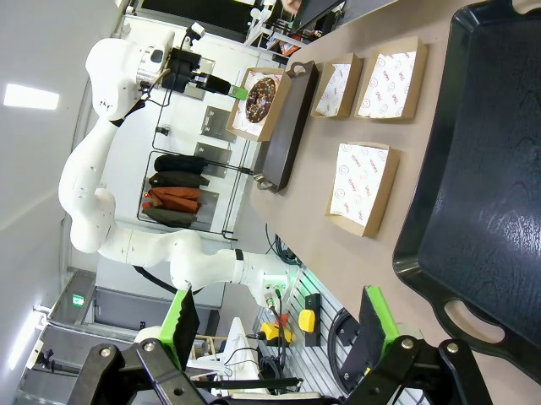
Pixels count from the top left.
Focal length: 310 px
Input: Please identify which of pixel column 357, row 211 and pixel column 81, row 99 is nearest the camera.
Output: Pixel column 357, row 211
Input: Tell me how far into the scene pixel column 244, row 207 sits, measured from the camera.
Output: Roughly 435 centimetres
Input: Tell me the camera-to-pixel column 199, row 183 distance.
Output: Roughly 412 centimetres
